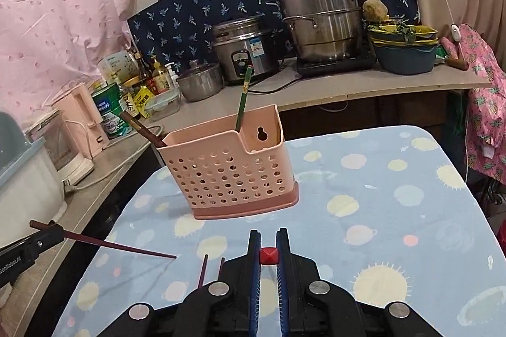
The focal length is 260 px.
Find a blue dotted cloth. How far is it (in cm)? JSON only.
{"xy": [391, 225], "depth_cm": 30.7}
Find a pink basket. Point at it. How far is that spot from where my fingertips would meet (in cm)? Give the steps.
Where the fingertips would meet: at (272, 245), depth ~ 12.9 cm
Pink basket: at (227, 172), depth ~ 36.6 cm
Forward = object depth - fingertip depth = 36.6 - 12.9 = 23.7 cm
Right of the fingertips ~ -6.2 cm
Down from the fingertips ~ -4.0 cm
Straight-line distance = sqrt(forward**2 + right**2 + down**2) = sqrt(23.7**2 + (-6.2)**2 + (-4.0)**2) = 24.8 cm
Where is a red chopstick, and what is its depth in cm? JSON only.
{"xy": [71, 236], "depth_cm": 19.6}
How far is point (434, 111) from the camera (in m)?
0.737
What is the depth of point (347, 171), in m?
0.425
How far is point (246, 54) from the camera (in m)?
0.884
